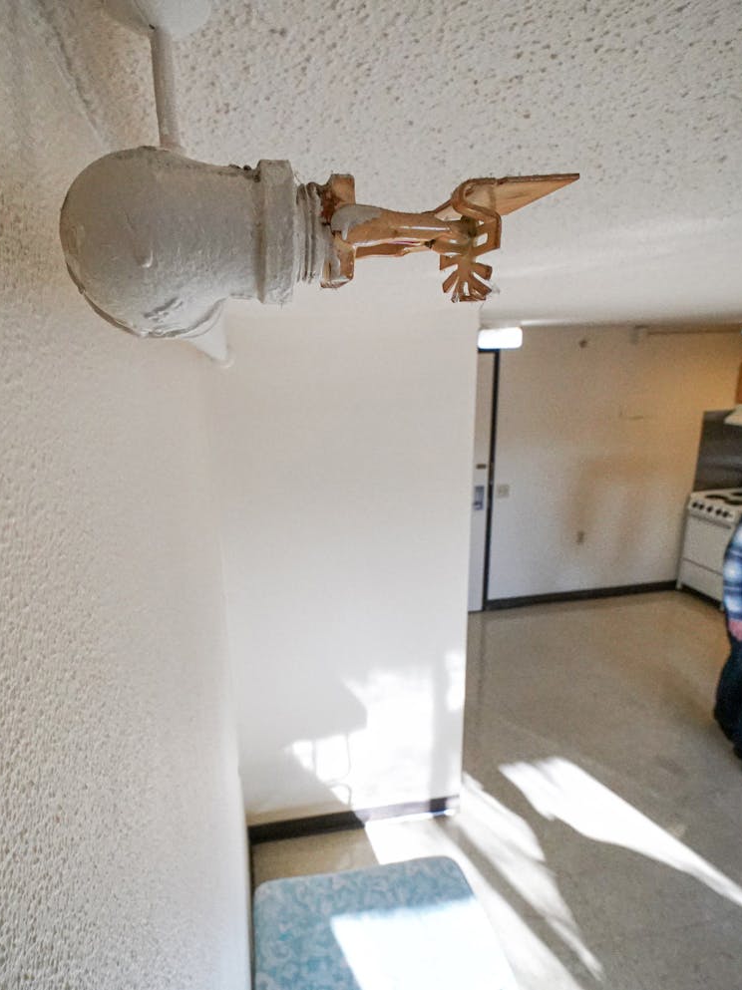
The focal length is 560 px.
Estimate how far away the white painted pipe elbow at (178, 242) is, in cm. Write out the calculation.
Edges: (60, 242), (331, 242)
True span: about 13.8 cm
Span in the image = 331 - 60 = 271 px
Depth = focal length * true span / span in the image = 560 * 13.8 / 271 = 28.5 cm
